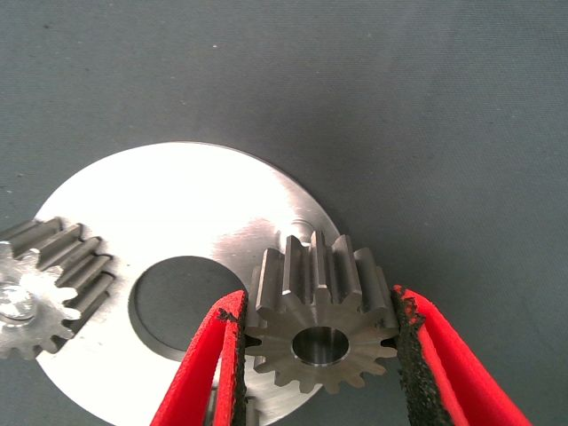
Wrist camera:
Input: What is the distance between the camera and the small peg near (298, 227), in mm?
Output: Approx. 132 mm.
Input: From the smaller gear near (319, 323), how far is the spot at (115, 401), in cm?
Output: Approx. 12.6 cm.
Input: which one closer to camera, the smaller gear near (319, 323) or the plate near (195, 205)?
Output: The smaller gear.
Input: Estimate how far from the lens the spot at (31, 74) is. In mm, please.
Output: Approx. 124 mm.
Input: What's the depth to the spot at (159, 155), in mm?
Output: Approx. 127 mm.
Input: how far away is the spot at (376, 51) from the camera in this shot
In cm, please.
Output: Approx. 13.2 cm.
